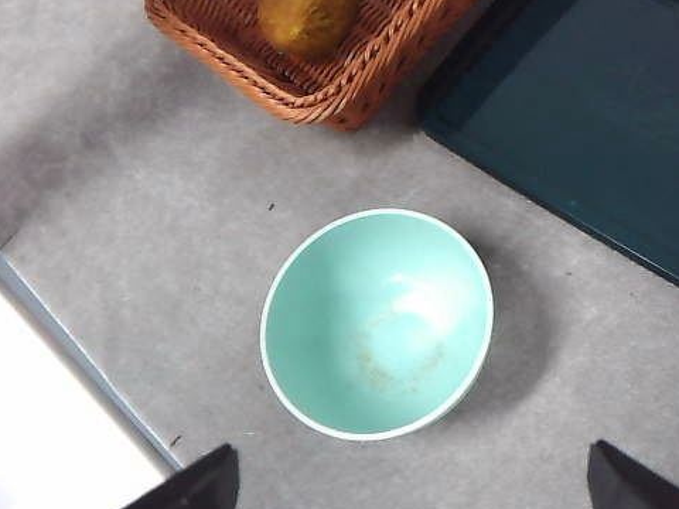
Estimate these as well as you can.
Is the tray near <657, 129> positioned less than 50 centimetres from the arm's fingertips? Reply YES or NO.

YES

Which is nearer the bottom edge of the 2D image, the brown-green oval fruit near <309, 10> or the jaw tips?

the jaw tips

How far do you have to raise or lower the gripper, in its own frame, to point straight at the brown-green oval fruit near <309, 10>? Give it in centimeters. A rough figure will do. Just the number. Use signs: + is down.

-10

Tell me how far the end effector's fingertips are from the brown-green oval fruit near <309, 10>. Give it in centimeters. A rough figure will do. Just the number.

37

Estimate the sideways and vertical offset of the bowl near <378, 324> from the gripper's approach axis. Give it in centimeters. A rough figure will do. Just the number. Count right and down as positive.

(-2, 7)

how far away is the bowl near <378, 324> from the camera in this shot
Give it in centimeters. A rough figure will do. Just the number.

37

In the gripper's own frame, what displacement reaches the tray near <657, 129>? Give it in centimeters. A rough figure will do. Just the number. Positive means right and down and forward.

(14, -4, 27)

